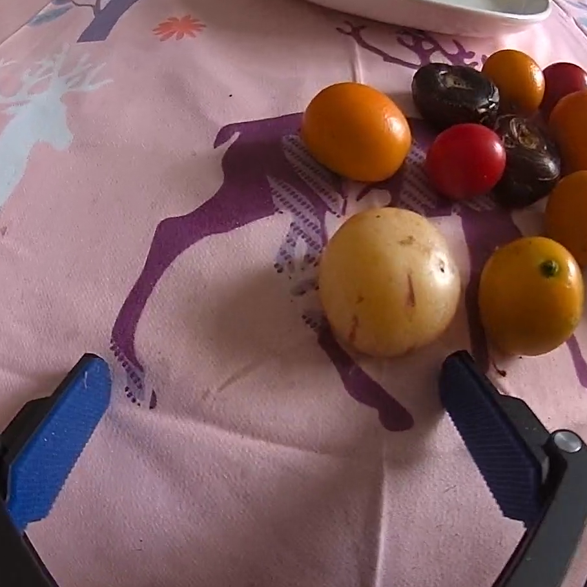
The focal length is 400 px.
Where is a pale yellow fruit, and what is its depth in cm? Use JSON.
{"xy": [389, 276], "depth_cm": 9.5}
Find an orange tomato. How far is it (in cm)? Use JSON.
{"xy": [356, 133], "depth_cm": 13.0}
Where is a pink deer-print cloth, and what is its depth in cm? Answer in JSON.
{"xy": [105, 179], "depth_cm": 15.1}
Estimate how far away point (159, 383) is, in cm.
10.9
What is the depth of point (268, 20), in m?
0.219
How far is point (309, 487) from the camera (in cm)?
9.3
